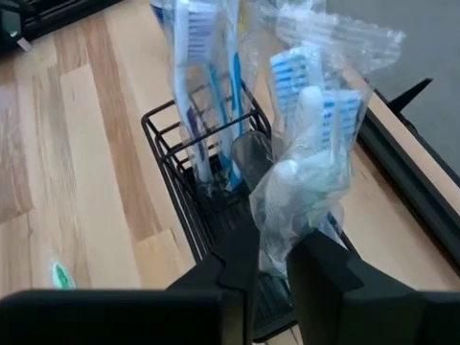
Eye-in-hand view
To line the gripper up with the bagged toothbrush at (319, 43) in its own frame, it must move 0.059m up.
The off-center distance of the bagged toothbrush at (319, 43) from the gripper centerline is 0.012m right.
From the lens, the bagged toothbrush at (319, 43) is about 0.090m away.
